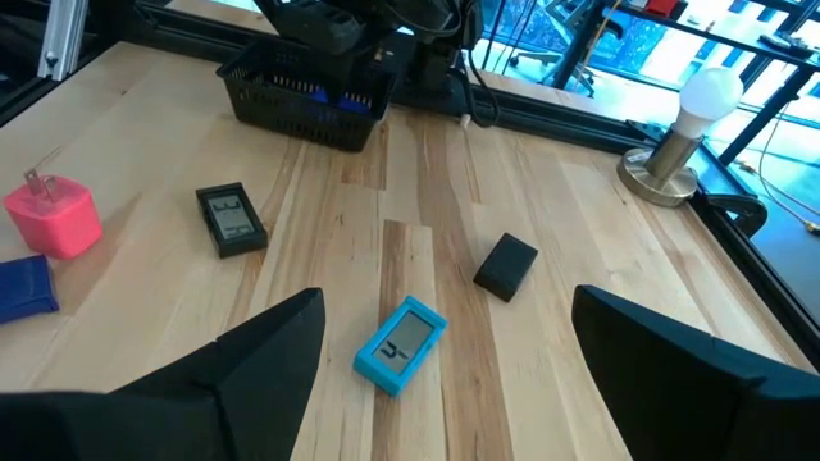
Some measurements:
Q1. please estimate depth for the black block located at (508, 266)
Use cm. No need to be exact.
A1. 35cm

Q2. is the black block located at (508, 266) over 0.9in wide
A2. yes

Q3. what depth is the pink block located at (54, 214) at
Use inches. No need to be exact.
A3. 10in

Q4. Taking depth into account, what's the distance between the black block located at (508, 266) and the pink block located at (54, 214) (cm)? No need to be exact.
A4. 31cm

